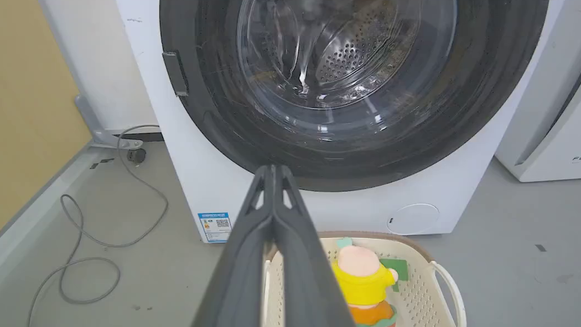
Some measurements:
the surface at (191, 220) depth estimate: 0.761 metres
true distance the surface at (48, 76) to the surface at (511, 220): 1.415 metres
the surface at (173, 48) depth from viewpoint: 0.346 metres
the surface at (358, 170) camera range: 0.466 metres
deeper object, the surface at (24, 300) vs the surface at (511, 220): The surface at (511, 220)
